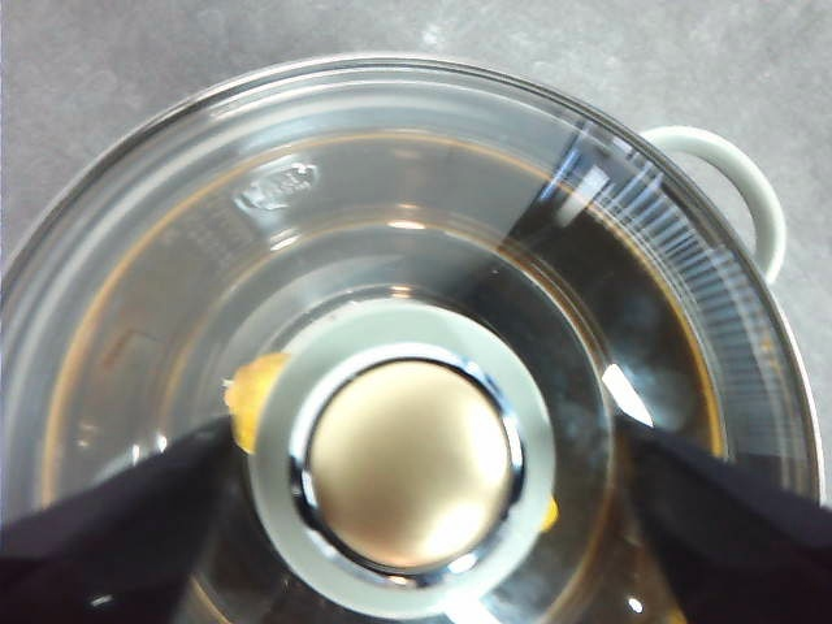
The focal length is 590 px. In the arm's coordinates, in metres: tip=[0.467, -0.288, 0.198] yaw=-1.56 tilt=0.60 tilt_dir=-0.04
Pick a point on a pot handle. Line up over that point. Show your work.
Pot handle: pixel (694, 142)
Where the gripper would land: (425, 432)
Offset right in the image: about 0.102 m
Offset up in the image: about 0.106 m
Image right, in the arm's axes = (cos(yaw), sin(yaw)) = (cos(-1.56), sin(-1.56)) = (0.011, -1.000)
Image up, in the arm's axes = (-sin(yaw), cos(yaw)) = (1.000, 0.011)
Move = offset right * image right + offset up * image up = 0.102 * (0.011, -1.000) + 0.106 * (1.000, 0.011) = (0.107, -0.101) m
New position = tip + move = (0.467, -0.288) + (0.107, -0.101) = (0.574, -0.389) m
Length of the move = sqrt(0.107^2 + (-0.101)^2) = 0.147 m
Already lined up (within 0.02 m)? 0.147 >= 0.02, so no
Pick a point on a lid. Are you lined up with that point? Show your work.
Lid: pixel (284, 221)
Where the gripper would land: (425, 432)
Offset right in the image: about -0.045 m
Offset up in the image: about 0.071 m
Image right, in the arm's axes = (cos(yaw), sin(yaw)) = (cos(-1.56), sin(-1.56)) = (0.011, -1.000)
Image up, in the arm's axes = (-sin(yaw), cos(yaw)) = (1.000, 0.011)
Move = offset right * image right + offset up * image up = -0.045 * (0.011, -1.000) + 0.071 * (1.000, 0.011) = (0.071, 0.046) m
New position = tip + move = (0.467, -0.288) + (0.071, 0.046) = (0.538, -0.242) m
Length of the move = sqrt(0.071^2 + 0.046^2) = 0.085 m
Lined up (within 0.02 m)? 0.085 >= 0.02, so no
